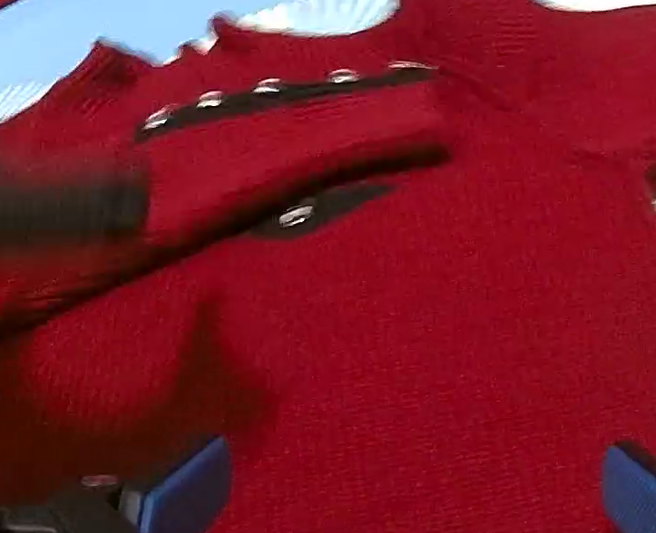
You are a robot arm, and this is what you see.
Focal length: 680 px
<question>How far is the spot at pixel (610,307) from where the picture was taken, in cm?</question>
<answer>Roughly 24.0 cm.</answer>
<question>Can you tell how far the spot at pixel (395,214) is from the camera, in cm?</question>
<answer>That's 30.1 cm.</answer>
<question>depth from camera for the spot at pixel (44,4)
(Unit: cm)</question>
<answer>That's 71.3 cm.</answer>
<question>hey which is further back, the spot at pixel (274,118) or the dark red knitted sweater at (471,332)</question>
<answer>The spot at pixel (274,118).</answer>
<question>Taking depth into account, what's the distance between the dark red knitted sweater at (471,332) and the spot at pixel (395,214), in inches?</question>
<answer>Roughly 2.9 in.</answer>
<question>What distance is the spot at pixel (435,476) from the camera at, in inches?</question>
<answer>It's about 8.3 in away.</answer>
